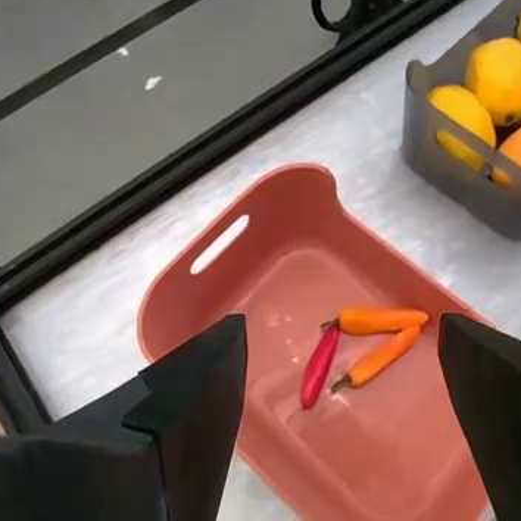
### Gripper vs the orange chili pepper at (386, 353) in the camera picture: move up or move down to point straight at it?
A. up
B. down
B

### What's the image-vertical offset of the orange bin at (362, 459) from the gripper's line in the wrist camera?
A. 16 cm down
B. 16 cm up
A

### Distance from the jaw tips to the orange chili pepper at (386, 353) along the approach axis?
A. 35 cm
B. 16 cm
B

### In the left-right direction, how far is the orange bin from the fingers?
A. 3 cm left
B. 3 cm right
B

### Would a 6 cm advance of the TCP along its approach vector fall short of the orange bin?
A. No
B. Yes
B

